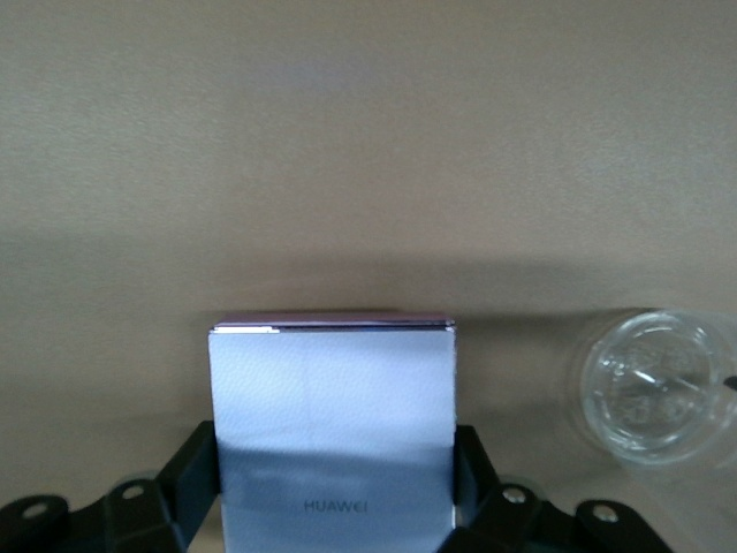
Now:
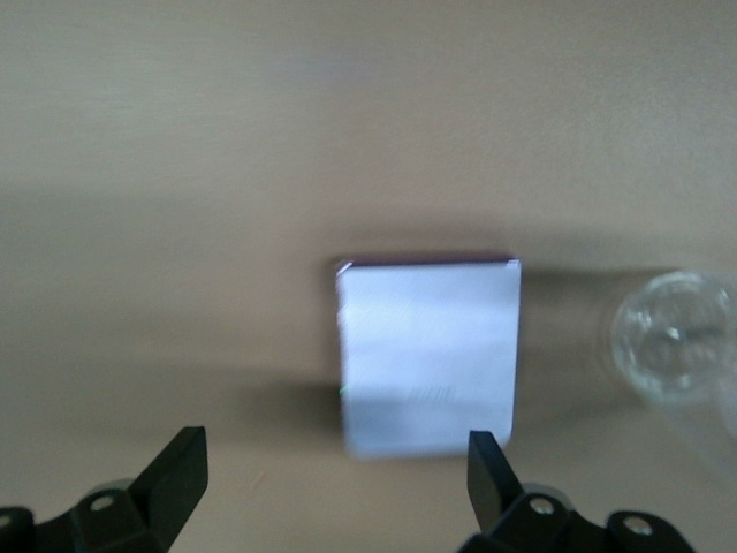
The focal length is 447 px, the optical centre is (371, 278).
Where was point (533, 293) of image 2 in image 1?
[486, 341]
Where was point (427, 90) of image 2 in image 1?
[347, 105]
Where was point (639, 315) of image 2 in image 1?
[612, 363]
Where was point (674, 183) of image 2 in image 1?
[637, 209]
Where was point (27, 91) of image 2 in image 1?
out of view
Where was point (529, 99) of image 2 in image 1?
[466, 115]
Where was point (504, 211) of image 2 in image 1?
[446, 245]
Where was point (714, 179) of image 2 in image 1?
[681, 203]
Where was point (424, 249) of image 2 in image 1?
[351, 293]
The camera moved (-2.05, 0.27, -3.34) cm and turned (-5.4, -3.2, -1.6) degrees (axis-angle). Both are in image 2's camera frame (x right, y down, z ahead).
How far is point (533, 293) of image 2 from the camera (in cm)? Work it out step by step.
Match in image 1: (486, 341)
Lens distortion: small
Corrected for the turn = (486, 341) rotated by (5.4, 3.2, 1.6) degrees = (511, 303)
Shift in x = 511 − 533 = -22 px
Pixels from centre = 511 − 371 = 140 px
Depth = (focal length × move right − pixels from centre × move ahead) / shift = (447 × (-2.05) − 140 × (-3.34)) / (-22) = (-916.35 − (-467.6)) / (-22) = -448.75 / (-22) = 20.4 cm
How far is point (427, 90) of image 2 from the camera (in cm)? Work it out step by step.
Match in image 1: (347, 105)
Lens distortion: small
Corrected for the turn = (347, 105) rotated by (5.4, 3.2, 1.6) degrees = (377, 55)
Shift in x = 377 − 427 = -50 px
Pixels from centre = 377 − 371 = 6 px
Depth = (focal length × move right − pixels from centre × move ahead) / shift = (447 × (-2.05) − 6 × (-3.34)) / (-50) = (-916.35 − (-20.04)) / (-50) = -896.31 / (-50) = 17.9 cm
